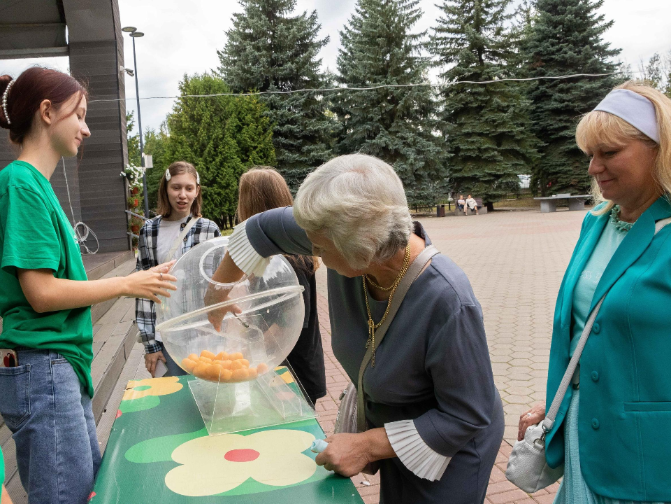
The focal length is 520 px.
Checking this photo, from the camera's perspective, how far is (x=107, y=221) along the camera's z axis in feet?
35.7

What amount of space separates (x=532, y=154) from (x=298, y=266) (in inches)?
1156

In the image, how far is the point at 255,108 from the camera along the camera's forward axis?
26.4 m

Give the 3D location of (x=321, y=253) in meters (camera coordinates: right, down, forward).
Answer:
(-0.04, 0.00, 1.42)

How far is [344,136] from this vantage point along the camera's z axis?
29547 millimetres

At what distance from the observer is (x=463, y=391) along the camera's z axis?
1.30 metres

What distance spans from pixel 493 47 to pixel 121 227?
25.6m

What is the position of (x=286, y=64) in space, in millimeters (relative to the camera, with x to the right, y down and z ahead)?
(-2624, -9995, 27625)

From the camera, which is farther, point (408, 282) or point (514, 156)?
point (514, 156)

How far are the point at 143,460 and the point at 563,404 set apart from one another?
4.20ft

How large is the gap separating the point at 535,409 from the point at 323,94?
2799 cm

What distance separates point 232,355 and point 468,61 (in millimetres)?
31439

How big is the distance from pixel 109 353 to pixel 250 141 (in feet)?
74.3

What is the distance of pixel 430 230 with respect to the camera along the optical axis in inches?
775

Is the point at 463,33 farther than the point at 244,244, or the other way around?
the point at 463,33

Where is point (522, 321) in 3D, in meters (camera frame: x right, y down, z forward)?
(2.36, 0.88, 6.55)

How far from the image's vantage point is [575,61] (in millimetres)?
28906

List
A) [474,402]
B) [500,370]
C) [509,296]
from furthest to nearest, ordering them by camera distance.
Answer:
[509,296]
[500,370]
[474,402]

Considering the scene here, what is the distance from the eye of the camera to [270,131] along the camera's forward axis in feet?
86.7

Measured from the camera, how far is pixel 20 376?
5.08ft

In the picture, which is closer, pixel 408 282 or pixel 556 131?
pixel 408 282

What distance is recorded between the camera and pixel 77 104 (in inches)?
68.2

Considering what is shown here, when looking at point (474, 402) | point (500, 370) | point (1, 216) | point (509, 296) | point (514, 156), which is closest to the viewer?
point (474, 402)
